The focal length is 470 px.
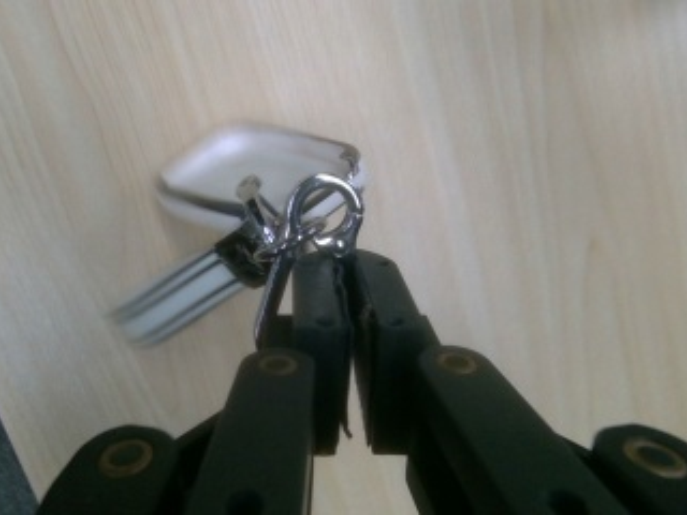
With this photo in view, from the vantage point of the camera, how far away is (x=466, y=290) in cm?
20.6

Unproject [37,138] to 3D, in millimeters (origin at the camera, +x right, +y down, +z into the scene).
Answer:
(-111, -43, 159)

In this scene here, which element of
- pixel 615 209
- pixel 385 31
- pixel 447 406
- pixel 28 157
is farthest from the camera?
pixel 615 209

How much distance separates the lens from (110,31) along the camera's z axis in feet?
0.519

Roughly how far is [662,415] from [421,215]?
160mm

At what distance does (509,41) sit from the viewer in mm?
192

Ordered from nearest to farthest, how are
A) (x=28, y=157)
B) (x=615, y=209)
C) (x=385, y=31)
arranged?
(x=28, y=157) → (x=385, y=31) → (x=615, y=209)

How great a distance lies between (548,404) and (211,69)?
0.207 metres

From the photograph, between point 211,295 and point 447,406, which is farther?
point 211,295

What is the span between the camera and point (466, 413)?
6.2cm

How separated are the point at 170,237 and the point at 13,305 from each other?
0.066 meters

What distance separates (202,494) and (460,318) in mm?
174

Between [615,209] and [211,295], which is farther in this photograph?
[615,209]

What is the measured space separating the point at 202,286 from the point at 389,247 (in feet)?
0.253

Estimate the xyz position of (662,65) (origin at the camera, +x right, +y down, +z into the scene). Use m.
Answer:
(0.134, -0.081, 0.210)

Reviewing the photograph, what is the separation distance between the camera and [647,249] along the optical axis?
0.731 ft

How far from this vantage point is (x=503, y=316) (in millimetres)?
213

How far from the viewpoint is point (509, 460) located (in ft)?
0.178

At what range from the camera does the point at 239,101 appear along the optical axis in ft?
0.565

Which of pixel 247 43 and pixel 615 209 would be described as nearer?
pixel 247 43

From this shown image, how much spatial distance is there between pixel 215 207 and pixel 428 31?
0.350ft

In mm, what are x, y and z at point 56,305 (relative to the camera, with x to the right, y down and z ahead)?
(-111, 19, 171)

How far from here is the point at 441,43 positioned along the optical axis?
0.611 feet
